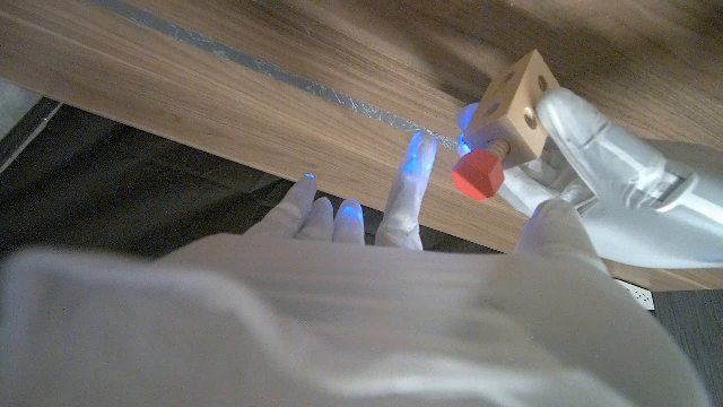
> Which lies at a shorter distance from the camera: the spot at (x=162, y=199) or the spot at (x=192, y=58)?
the spot at (x=192, y=58)
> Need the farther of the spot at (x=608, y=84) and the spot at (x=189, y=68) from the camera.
the spot at (x=189, y=68)
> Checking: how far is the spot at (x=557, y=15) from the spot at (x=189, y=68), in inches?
14.9 inches
